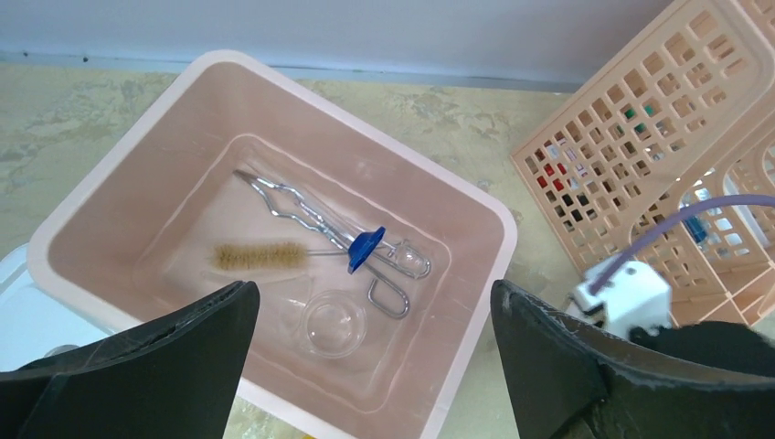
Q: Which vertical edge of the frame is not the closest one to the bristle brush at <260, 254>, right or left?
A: right
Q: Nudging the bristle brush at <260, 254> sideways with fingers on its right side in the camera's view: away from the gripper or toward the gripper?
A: away from the gripper
